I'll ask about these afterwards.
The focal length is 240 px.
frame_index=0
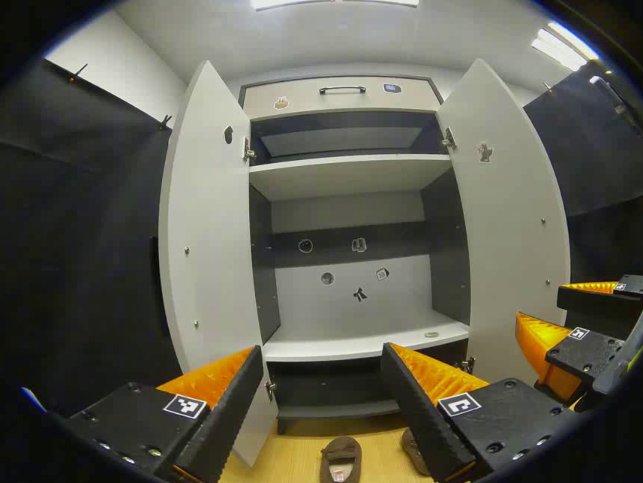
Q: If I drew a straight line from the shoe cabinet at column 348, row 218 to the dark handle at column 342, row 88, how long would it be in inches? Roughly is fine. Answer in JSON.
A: {"estimate_in": 18}
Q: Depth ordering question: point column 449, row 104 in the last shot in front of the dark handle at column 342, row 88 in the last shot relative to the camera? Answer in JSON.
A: {"estimate": true}
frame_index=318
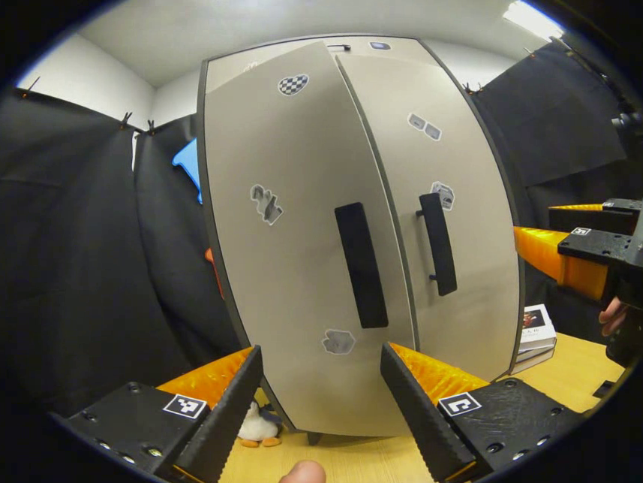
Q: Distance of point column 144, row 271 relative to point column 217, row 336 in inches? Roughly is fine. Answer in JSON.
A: {"estimate_in": 17}
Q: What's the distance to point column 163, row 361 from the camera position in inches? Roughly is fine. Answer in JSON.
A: {"estimate_in": 25}
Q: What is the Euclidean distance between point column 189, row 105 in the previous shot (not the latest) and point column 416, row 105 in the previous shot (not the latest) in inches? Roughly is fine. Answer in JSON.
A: {"estimate_in": 23}
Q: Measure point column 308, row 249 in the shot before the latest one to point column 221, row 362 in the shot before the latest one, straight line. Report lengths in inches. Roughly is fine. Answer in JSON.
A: {"estimate_in": 23}
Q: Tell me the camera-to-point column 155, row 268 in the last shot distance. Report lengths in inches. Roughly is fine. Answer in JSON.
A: {"estimate_in": 31}
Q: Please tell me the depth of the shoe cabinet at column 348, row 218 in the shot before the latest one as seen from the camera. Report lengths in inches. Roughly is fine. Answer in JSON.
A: {"estimate_in": 28}
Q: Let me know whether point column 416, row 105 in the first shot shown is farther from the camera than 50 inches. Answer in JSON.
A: {"estimate": false}
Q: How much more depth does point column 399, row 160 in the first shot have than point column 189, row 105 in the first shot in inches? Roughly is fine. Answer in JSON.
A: {"estimate_in": 10}
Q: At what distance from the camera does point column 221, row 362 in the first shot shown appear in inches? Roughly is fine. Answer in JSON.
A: {"estimate_in": 5}
